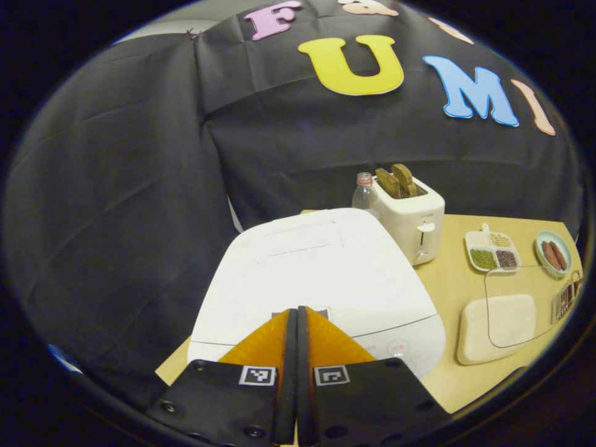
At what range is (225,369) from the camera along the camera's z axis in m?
0.063

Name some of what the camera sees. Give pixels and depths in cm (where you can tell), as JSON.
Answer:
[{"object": "white rice cooker", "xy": [321, 273]}, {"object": "white toaster", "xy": [411, 217], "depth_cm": 34.1}, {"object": "clear bottle", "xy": [364, 192]}]

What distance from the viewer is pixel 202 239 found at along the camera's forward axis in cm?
76.8

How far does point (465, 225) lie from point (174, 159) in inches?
42.55

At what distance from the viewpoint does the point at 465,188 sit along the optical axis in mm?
524

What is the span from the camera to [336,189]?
0.722 meters

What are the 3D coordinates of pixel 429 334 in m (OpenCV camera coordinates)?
(0.109, 0.103, 0.112)

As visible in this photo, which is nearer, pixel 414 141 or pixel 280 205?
pixel 414 141

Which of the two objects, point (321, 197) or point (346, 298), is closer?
point (346, 298)

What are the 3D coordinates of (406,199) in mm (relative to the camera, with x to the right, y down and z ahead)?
(225, -58, 367)

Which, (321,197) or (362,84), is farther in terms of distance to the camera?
(321,197)

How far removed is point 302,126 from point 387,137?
30.2 centimetres

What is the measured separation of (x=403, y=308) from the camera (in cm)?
14.9

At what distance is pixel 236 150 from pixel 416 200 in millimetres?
715

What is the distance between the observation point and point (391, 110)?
0.496 meters

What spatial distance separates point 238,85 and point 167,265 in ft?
2.852

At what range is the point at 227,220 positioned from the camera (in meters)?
0.866

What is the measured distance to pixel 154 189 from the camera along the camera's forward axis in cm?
58.8
